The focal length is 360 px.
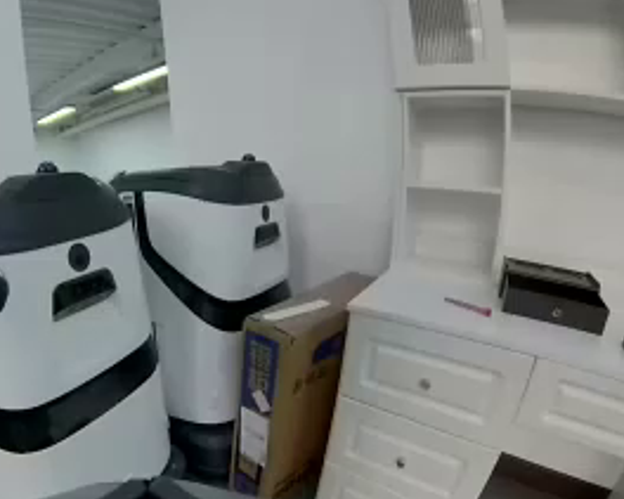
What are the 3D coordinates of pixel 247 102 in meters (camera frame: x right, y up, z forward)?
(-0.245, 0.637, 1.542)

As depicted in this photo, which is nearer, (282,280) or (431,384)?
(431,384)

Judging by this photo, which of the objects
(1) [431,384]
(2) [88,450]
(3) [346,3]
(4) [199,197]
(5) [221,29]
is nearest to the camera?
(2) [88,450]

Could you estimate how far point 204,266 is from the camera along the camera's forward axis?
40.10 inches

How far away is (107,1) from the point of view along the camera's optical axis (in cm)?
234.0

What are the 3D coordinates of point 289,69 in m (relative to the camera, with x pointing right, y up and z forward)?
(-0.050, 0.706, 1.424)

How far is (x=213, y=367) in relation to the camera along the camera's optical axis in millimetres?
1044

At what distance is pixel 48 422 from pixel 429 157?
1.32m

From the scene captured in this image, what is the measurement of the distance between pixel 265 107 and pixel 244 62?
0.22 metres

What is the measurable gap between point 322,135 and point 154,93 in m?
3.45

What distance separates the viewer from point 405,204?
43.69 inches

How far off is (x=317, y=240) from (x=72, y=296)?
1.09 m

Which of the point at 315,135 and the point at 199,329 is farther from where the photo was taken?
the point at 315,135

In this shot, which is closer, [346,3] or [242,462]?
[242,462]

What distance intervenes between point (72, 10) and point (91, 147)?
315.0 centimetres

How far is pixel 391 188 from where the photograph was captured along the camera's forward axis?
135.3cm

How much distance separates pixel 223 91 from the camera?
1.58 m

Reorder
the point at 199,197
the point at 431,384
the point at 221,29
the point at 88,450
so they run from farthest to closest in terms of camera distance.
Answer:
the point at 221,29 → the point at 199,197 → the point at 431,384 → the point at 88,450

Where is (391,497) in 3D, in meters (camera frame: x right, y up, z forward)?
(0.254, -0.618, 0.856)

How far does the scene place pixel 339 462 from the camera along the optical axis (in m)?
0.91

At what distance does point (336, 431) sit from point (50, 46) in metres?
3.99

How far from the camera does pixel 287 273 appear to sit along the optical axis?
1.34 meters

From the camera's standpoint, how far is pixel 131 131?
441.5 centimetres
